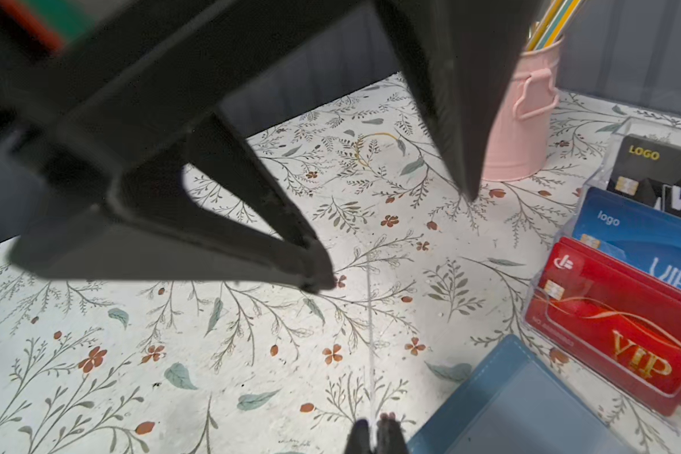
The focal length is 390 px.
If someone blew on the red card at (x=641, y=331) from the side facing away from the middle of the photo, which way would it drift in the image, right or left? left
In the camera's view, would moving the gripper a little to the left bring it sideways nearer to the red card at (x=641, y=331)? no
